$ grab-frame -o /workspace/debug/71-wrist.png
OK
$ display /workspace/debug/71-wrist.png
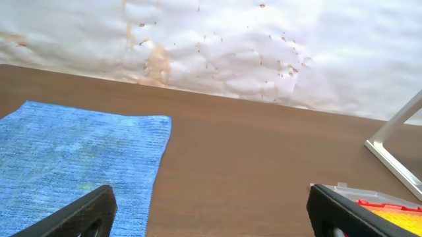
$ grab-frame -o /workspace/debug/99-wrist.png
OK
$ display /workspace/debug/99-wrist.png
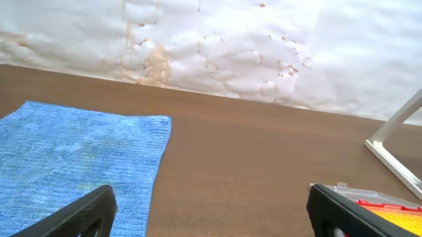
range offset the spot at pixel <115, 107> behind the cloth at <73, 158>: 151mm
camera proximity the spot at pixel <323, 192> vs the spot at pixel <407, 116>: the spot at pixel <323, 192>
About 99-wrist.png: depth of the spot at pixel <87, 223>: 80mm
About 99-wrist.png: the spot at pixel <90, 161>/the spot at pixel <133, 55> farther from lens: the spot at pixel <133, 55>
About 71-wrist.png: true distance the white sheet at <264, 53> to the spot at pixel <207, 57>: 152mm
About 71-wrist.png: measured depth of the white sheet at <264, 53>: 573mm
